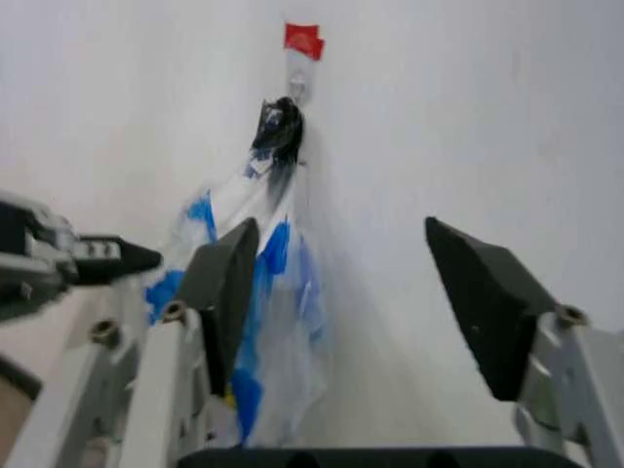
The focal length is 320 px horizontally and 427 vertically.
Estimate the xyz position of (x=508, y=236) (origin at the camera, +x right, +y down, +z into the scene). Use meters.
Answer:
(0.238, -0.001, 0.375)

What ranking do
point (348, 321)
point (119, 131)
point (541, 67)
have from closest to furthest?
point (541, 67) < point (348, 321) < point (119, 131)

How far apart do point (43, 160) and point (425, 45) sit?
2.442ft

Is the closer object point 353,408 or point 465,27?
point 465,27

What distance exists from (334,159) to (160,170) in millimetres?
313

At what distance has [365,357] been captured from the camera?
0.456 m

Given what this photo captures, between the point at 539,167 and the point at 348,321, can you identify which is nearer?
the point at 539,167

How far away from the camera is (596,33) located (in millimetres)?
325

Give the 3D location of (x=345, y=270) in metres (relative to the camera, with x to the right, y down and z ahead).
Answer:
(0.052, 0.035, 0.451)

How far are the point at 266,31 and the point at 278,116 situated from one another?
3.91 inches

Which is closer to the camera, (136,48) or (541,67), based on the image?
(541,67)

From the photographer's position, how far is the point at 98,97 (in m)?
0.571

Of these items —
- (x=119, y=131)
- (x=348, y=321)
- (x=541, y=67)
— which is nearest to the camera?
(x=541, y=67)

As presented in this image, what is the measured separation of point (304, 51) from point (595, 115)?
13.37 inches

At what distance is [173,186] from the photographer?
53.9cm

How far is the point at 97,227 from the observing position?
0.621 m

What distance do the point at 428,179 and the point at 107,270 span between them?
1.152 ft

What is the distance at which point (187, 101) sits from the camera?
50.6cm

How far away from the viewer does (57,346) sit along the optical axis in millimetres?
723

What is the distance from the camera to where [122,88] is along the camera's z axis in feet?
1.801

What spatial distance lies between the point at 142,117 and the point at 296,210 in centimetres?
31.7

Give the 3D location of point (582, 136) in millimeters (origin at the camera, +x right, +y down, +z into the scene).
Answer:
(297, -83, 339)

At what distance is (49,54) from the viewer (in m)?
0.600
